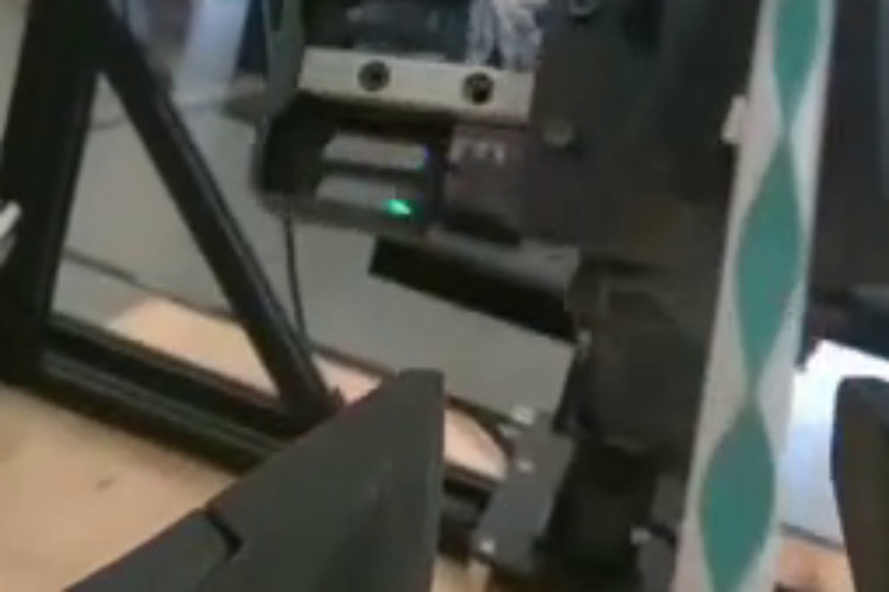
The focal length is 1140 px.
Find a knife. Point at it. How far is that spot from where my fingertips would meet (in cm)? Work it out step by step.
Where the fingertips would meet: at (664, 413), depth: about 10.9 cm
Knife: at (757, 250), depth: about 14.7 cm
Forward = object depth - fingertip depth = 14.7 - 10.9 = 3.8 cm
Right of the fingertips: about 1.6 cm
Down from the fingertips: about -1.5 cm
Distance = sqrt(forward^2 + right^2 + down^2) = sqrt(3.8^2 + 1.6^2 + (-1.5)^2) = 4.4 cm
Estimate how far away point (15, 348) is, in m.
0.654
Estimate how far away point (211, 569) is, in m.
0.066
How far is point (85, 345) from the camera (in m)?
0.692
